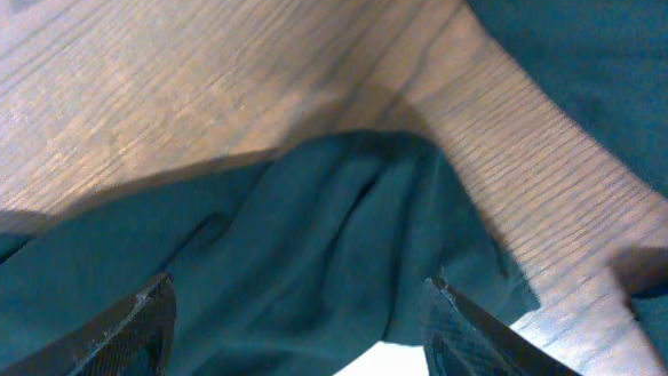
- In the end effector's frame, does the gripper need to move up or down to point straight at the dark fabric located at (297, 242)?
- Down.
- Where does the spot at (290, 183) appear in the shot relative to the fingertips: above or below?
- Above.
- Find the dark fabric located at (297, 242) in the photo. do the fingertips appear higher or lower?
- Lower.
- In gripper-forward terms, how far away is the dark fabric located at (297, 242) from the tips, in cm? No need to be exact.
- 12 cm.
